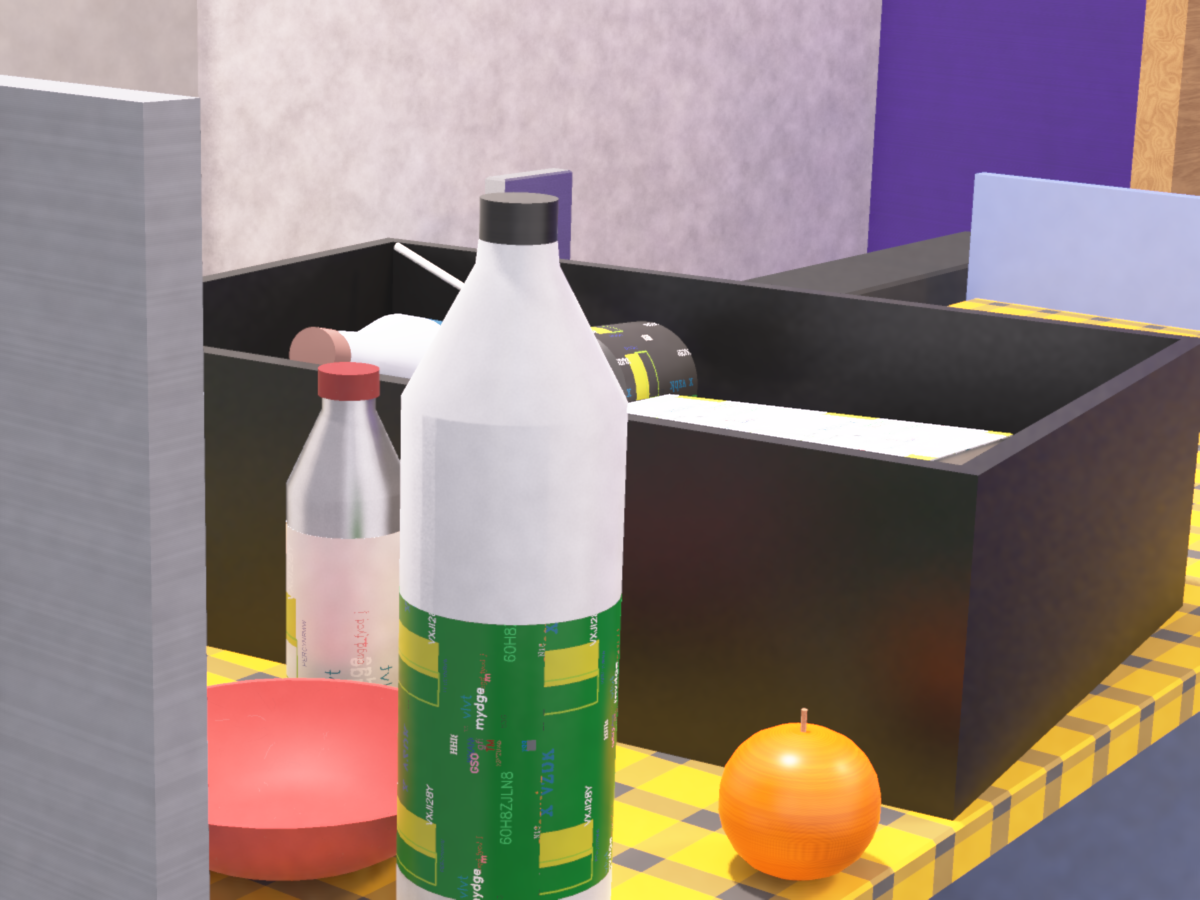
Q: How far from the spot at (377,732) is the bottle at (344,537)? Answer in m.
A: 0.10 meters.
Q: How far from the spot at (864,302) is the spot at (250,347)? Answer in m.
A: 0.41 meters.
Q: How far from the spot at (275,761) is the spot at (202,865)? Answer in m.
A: 0.45 meters.
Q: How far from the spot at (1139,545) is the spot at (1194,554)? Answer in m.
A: 0.24 meters.
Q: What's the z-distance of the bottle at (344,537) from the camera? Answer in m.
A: 1.11 meters.
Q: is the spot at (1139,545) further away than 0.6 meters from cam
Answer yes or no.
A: Yes.
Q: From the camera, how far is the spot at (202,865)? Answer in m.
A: 0.65 meters.
